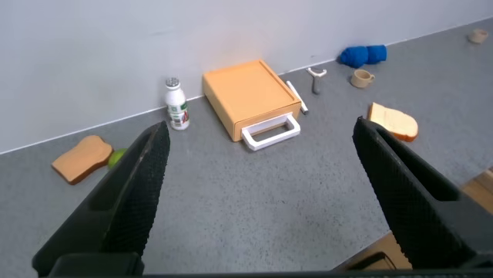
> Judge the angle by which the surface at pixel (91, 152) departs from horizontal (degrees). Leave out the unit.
1
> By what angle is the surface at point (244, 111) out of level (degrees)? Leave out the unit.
6
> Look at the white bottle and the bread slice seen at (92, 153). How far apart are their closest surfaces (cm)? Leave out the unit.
15
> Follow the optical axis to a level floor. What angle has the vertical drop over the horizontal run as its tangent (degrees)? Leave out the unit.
50
